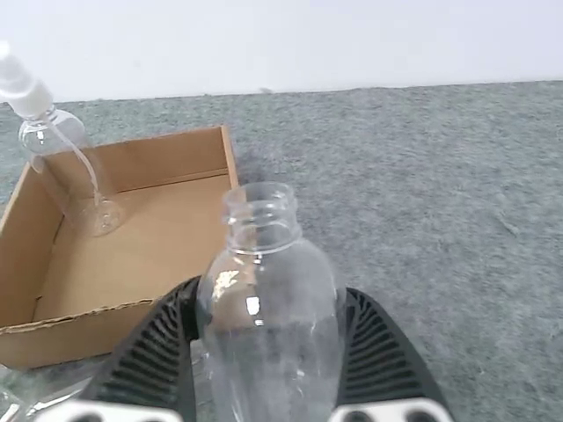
camera to point <428, 285> longer than camera to point <346, 151>? (yes/no)
No
Now determine: point <179, 57> or point <27, 195>, which is farther from the camera? Answer in a sentence.
That would be point <179, 57>.
distance camera point <465, 107>
Answer in cm. Answer in a sentence.
It's about 42.3 cm away.
Determine the distance from point <465, 107> to point <175, 35>. Answer in cm. Tell me briefly.
roughly 31.8 cm
